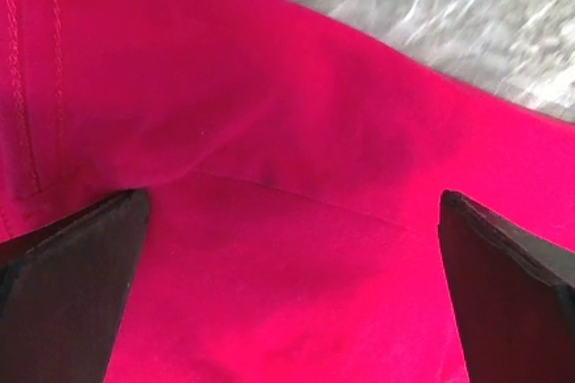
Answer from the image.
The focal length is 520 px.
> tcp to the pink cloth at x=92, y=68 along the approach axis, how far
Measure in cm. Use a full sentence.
Depth-wise, along the approach, the pink cloth at x=92, y=68 lies in front of the fingers by 1.2 cm.
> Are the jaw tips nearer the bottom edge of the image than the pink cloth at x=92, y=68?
Yes.
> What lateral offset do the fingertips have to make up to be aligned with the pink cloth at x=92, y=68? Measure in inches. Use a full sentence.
The sideways correction needed to align the end effector with the pink cloth at x=92, y=68 is 1.9 in left.
